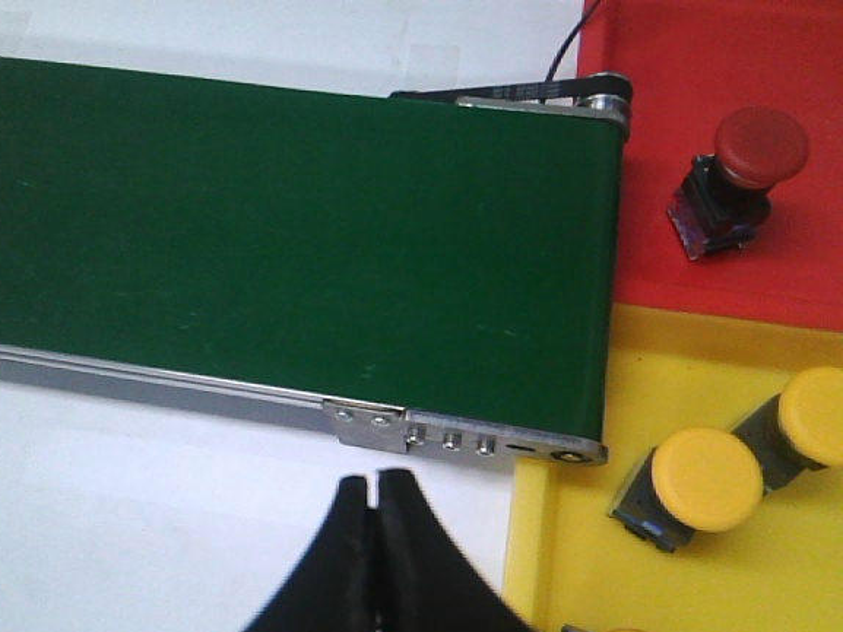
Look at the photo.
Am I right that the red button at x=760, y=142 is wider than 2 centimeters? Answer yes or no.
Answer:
Yes.
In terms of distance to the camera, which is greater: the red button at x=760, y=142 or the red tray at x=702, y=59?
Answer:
The red tray.
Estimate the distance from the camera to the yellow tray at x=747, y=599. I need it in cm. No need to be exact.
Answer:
Approximately 31 centimeters.
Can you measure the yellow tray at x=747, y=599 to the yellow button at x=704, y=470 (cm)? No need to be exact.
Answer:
Approximately 9 centimeters.
